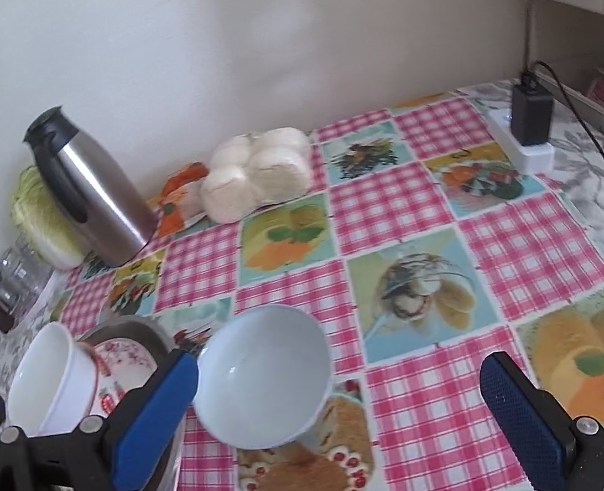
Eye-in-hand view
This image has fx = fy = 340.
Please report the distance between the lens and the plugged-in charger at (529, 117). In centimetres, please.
28.7
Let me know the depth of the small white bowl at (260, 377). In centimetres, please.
25.9
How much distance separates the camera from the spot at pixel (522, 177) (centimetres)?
32.6
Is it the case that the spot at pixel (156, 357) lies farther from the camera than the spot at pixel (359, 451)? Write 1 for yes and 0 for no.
1
